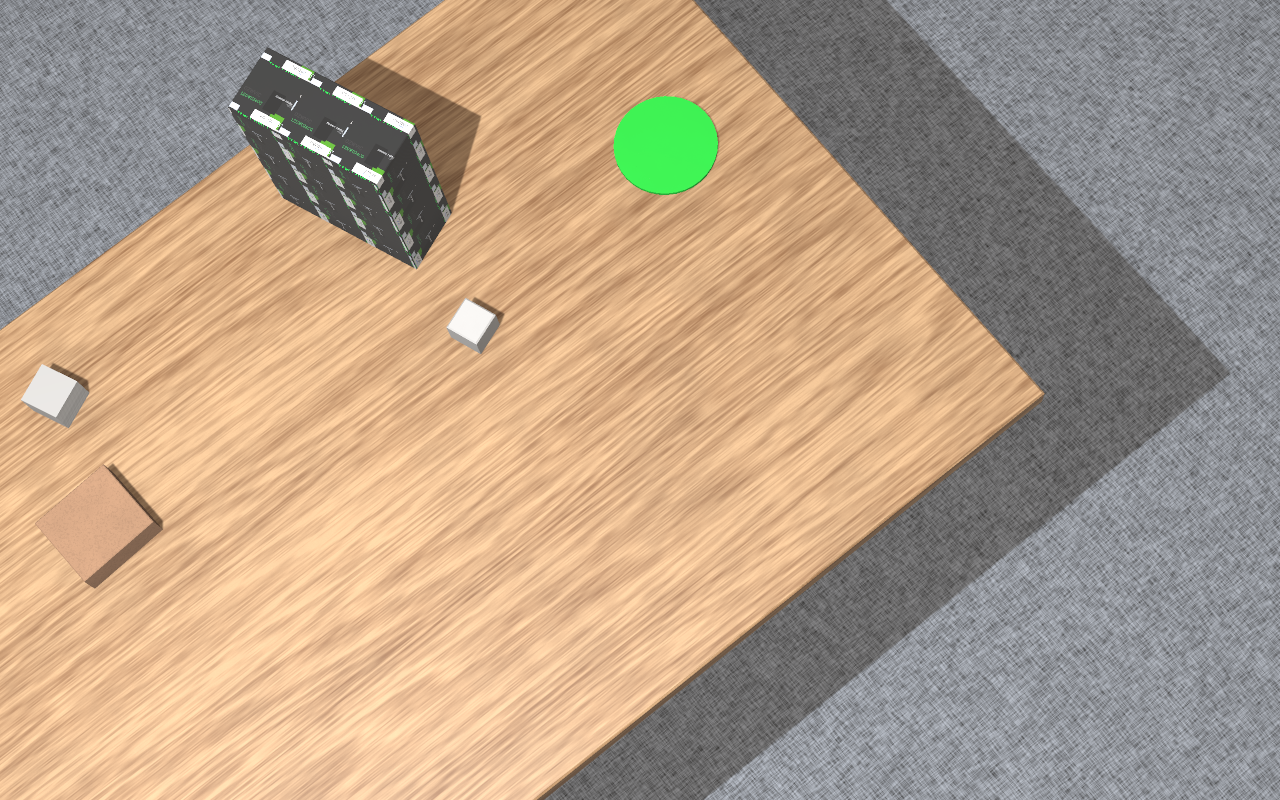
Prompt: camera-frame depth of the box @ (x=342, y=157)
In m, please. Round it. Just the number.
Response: 1.9

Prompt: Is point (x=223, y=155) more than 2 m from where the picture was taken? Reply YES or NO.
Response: YES.

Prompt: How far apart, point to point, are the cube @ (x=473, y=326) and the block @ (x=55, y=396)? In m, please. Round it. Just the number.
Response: 0.4

